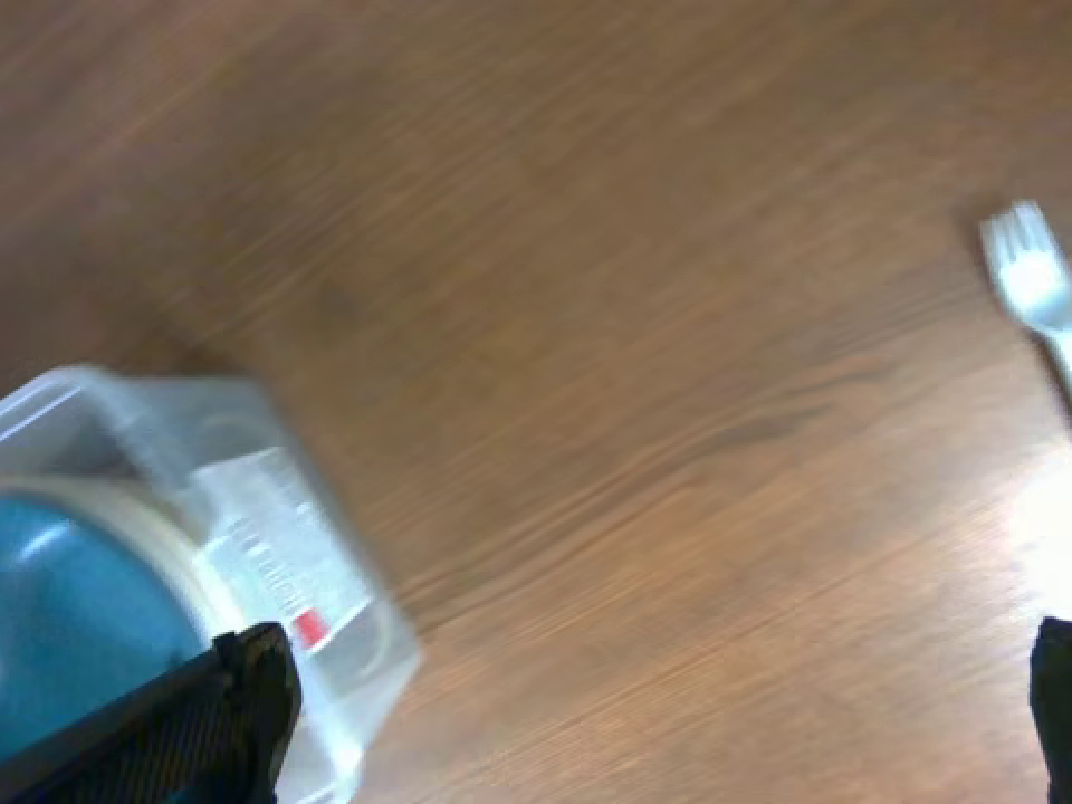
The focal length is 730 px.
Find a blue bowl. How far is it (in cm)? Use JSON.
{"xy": [63, 624], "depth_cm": 33.8}
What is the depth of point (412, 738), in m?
0.360
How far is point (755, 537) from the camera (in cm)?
33.3
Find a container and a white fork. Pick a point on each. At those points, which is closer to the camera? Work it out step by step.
Container: at (164, 434), depth ≈ 26.0 cm
White fork: at (1032, 275), depth ≈ 30.4 cm
Comparison: 26.0 < 30.4
Answer: container
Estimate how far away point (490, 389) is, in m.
0.335
